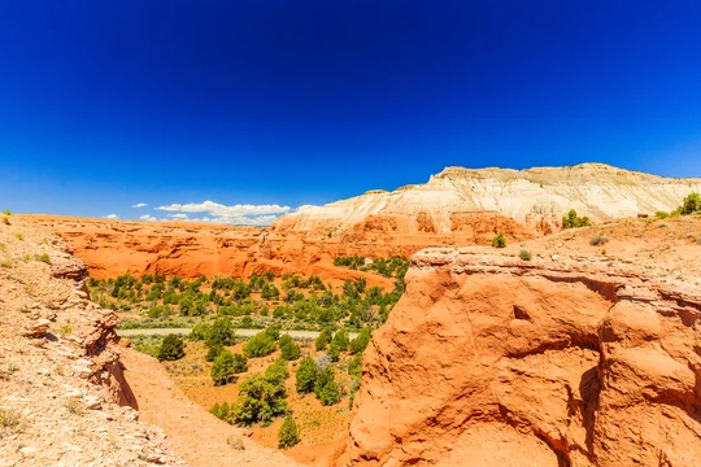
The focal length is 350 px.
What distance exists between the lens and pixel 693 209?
96.8ft

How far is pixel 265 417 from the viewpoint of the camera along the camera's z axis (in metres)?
20.7

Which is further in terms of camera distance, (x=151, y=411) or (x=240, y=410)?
(x=240, y=410)

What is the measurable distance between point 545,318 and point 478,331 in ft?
7.00

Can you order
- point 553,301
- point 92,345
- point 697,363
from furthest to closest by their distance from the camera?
1. point 553,301
2. point 92,345
3. point 697,363

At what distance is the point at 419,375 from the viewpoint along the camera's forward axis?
12519 millimetres

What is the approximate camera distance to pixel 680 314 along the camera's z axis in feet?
27.4

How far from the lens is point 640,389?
8.50 metres

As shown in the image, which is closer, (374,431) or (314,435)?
(374,431)

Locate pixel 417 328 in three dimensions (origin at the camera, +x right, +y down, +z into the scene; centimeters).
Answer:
(240, 342, 1276)

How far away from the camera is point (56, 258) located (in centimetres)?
1242

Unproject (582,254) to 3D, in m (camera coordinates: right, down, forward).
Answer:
(7.58, 0.71, 11.59)

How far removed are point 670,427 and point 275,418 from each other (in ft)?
61.1

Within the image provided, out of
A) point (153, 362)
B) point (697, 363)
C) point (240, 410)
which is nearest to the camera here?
point (697, 363)

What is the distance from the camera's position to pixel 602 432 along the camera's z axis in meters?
9.02

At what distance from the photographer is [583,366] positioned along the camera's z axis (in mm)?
10530

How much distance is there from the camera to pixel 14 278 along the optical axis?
10.1 m

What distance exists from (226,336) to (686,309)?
32495 mm

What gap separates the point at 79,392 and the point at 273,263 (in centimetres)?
6302

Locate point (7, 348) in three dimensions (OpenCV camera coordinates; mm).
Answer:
(-6796, 2277, 7095)

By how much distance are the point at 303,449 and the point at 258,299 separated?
132 feet

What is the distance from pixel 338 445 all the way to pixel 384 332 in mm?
5423
